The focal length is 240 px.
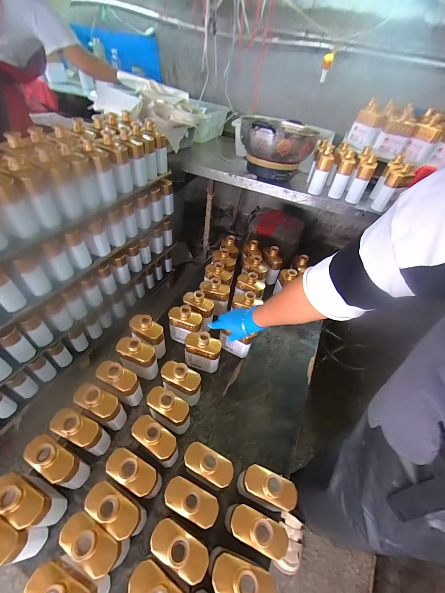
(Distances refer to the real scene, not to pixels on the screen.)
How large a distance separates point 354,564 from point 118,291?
1244mm

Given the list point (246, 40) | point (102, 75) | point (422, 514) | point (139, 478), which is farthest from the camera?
point (246, 40)

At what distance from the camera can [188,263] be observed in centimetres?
155.1

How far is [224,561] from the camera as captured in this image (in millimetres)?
452

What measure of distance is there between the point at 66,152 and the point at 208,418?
0.87 meters

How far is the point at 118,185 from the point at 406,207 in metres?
0.84

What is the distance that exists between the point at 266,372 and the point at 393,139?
1.22 meters

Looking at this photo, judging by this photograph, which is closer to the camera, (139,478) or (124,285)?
(139,478)

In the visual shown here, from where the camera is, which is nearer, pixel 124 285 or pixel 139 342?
pixel 139 342

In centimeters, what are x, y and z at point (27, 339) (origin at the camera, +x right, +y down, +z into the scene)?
(-62.2, 13.6, 77.4)

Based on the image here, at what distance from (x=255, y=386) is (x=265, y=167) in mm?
868

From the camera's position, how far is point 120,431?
0.69 metres

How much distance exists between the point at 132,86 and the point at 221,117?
586 mm

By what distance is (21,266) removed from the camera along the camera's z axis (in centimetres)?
66.3

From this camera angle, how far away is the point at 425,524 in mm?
365

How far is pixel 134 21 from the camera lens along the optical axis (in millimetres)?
1443

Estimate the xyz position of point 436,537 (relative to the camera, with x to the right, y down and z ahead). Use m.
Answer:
(0.323, 0.364, 0.367)

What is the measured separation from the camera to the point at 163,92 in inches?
40.00

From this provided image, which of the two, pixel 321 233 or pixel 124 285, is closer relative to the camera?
pixel 124 285

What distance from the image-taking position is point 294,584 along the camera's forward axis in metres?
0.71

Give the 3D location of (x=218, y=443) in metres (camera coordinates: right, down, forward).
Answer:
(-0.012, 0.420, 0.693)

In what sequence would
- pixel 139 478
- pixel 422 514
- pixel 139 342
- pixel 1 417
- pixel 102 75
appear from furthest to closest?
pixel 102 75 → pixel 1 417 → pixel 139 342 → pixel 139 478 → pixel 422 514

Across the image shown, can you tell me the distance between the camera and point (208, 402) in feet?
2.51
